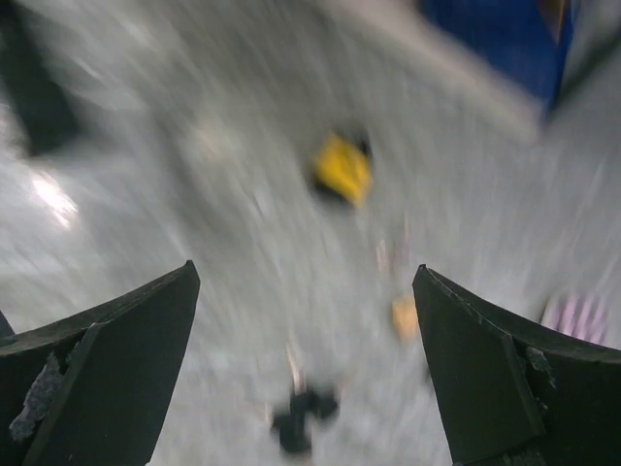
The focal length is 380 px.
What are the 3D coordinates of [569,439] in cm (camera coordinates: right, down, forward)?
(4.1, 3.4, 6.1)

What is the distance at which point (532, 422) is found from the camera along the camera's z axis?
0.222 ft

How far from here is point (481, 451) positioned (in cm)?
8.9

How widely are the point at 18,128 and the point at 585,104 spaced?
547 millimetres

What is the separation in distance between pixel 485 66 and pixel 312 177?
0.196 m

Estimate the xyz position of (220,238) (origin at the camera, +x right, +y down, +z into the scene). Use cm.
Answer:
(-8.0, 0.6, 31.5)

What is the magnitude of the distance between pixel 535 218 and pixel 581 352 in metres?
0.381

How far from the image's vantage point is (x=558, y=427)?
0.062 metres

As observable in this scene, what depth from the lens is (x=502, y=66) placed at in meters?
0.353

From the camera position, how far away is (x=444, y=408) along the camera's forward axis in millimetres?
115

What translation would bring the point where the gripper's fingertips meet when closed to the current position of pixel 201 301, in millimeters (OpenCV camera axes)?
(-89, 39, 160)

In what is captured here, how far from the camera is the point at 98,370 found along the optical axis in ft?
0.278

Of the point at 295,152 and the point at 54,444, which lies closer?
the point at 54,444

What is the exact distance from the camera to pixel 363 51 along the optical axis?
14.00 inches

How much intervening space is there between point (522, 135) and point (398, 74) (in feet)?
0.499

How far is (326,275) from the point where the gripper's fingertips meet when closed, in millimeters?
190

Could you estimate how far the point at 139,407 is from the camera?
0.340 ft

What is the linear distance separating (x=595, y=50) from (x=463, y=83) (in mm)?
123

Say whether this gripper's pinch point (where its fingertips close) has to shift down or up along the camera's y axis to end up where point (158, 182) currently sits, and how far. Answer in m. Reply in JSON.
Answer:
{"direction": "up", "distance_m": 0.058}

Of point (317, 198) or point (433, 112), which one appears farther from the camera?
point (433, 112)

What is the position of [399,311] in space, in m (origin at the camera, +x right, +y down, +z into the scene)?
(0.074, 0.072, 0.344)

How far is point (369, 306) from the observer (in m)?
0.347

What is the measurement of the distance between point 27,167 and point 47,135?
0.091 feet

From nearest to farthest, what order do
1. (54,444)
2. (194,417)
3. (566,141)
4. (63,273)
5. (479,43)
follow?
(54,444) → (63,273) → (194,417) → (479,43) → (566,141)

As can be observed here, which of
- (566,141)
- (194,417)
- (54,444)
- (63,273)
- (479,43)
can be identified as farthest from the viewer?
(566,141)

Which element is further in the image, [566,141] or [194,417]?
[566,141]

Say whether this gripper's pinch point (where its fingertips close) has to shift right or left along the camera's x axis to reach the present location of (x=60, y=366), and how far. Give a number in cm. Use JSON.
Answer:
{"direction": "left", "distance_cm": 4.4}
